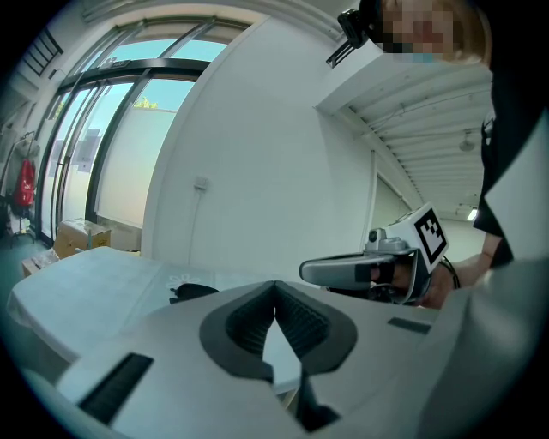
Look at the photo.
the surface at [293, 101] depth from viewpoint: 1056 millimetres
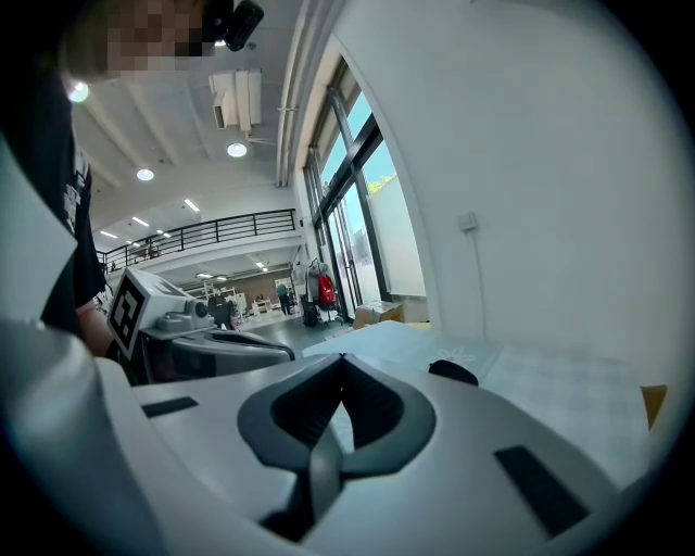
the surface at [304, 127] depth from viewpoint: 2929 millimetres
